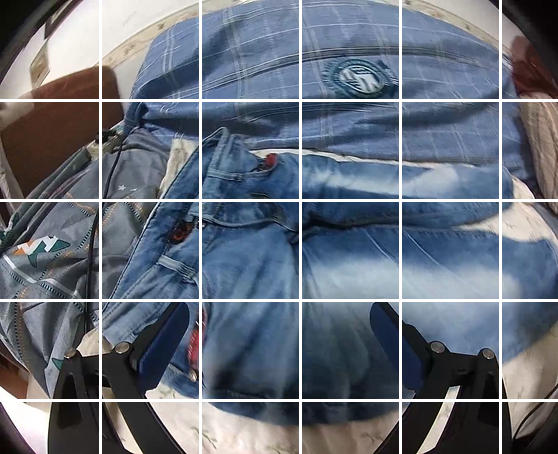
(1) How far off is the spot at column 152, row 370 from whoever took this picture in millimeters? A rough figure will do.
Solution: 62 mm.
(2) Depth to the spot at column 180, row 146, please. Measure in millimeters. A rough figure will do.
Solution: 303 mm.
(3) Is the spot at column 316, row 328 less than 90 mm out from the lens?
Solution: Nope.
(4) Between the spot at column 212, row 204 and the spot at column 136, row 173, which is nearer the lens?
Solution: The spot at column 212, row 204.
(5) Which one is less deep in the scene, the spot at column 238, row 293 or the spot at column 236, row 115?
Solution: The spot at column 238, row 293.
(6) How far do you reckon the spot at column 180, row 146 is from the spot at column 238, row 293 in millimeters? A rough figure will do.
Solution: 273 mm.
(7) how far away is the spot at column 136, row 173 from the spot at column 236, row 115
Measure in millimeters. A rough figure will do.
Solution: 220 mm.
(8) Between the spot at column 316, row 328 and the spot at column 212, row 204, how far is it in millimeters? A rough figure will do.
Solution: 205 mm.
